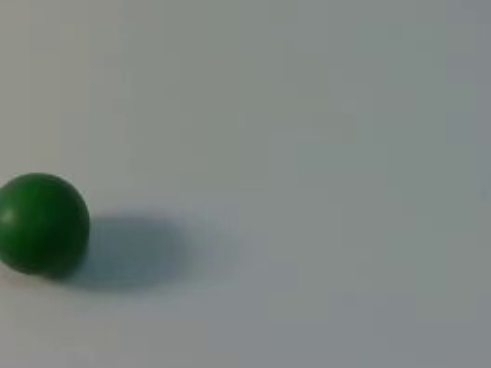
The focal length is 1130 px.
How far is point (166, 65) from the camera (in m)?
0.569
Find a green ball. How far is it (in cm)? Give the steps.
Position in the image: (38, 218)
Opposite edges: (29, 274), (46, 175)
Apparent span = √((46 - 29)² + (274 - 175)²) = 100 px
Actual span ≈ 4.1 cm
Depth = focal length · actual span / apparent span = 1130 · 4.1 / 100 = 46.3 cm
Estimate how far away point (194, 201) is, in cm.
50.8
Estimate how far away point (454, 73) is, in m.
0.556
